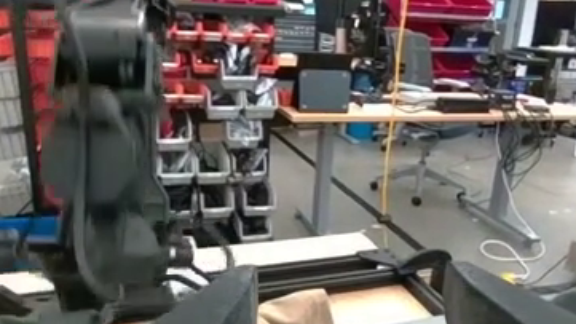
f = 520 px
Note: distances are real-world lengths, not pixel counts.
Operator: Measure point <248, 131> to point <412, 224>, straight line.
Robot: 1.31 metres
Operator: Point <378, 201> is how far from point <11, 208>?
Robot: 2.28 metres
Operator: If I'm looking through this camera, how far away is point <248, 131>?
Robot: 2.57 metres
